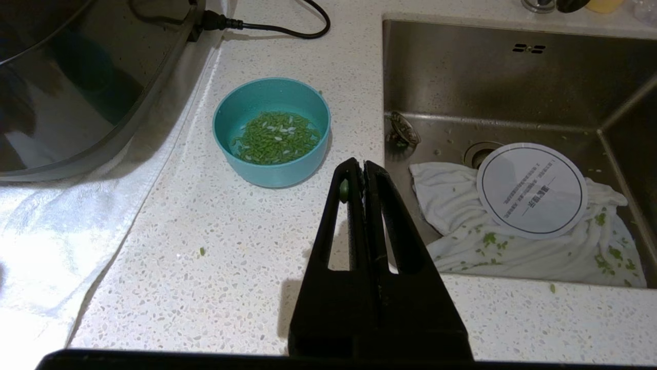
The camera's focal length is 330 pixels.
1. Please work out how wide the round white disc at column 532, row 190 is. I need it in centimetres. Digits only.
18.2
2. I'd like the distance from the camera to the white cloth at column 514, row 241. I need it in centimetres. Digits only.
53.7
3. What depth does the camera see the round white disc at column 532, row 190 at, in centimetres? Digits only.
56.8
